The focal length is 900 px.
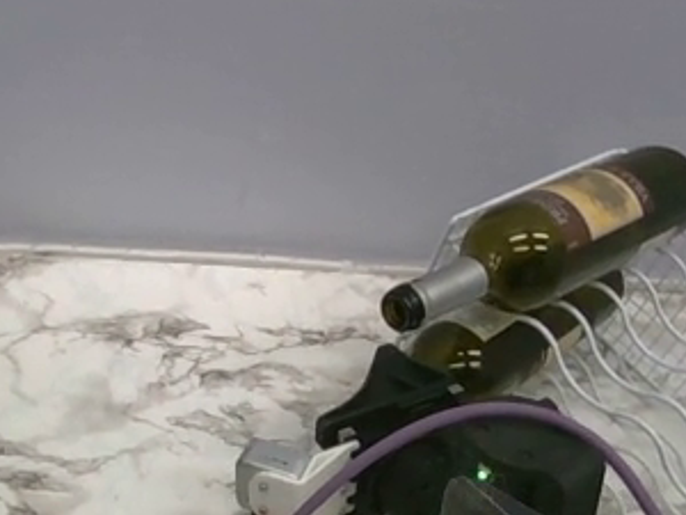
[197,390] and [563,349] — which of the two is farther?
[563,349]

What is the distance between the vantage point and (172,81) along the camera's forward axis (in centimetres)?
65.9

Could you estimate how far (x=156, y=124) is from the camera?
680mm

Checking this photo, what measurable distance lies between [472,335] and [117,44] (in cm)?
32.1

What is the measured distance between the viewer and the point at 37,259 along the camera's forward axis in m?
0.707

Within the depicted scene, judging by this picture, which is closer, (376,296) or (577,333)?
(577,333)

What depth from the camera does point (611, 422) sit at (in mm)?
746

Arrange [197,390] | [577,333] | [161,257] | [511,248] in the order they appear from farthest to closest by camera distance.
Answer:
[161,257]
[577,333]
[197,390]
[511,248]

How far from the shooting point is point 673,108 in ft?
2.561

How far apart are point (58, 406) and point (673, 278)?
60.7 centimetres

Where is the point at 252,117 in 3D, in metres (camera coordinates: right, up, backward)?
(-0.070, 0.104, -0.696)

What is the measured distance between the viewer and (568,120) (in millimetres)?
765

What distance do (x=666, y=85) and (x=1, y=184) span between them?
1.727 feet

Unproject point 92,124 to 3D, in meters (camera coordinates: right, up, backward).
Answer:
(-0.187, 0.099, -0.667)

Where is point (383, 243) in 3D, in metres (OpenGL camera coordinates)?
(0.033, 0.010, -0.813)

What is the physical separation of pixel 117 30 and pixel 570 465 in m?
0.412

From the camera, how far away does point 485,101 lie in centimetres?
73.4

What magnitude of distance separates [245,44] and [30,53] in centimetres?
15.0

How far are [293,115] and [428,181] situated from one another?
0.456 ft

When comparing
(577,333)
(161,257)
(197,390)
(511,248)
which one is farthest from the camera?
(161,257)

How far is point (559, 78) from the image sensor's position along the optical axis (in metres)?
0.736

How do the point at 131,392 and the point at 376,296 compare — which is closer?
the point at 131,392

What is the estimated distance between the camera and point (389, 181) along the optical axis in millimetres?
768
